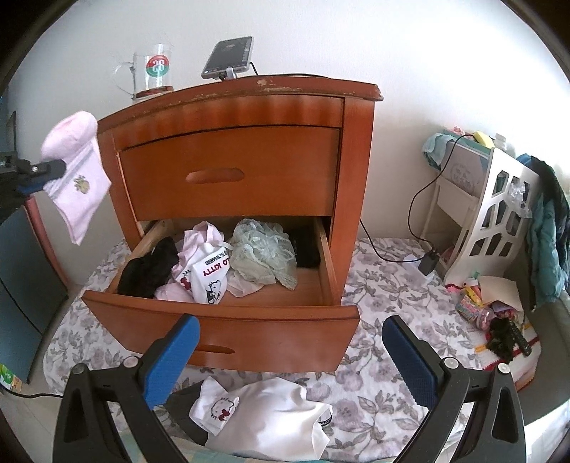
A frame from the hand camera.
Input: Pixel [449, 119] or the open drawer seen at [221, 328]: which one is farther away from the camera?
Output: pixel [449, 119]
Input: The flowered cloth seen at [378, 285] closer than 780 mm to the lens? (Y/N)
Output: Y
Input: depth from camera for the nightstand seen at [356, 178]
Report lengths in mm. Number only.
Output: 310
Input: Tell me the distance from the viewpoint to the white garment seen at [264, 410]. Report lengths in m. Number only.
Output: 0.276
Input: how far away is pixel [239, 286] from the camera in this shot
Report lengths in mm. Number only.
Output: 358
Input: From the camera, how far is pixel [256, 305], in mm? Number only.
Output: 337
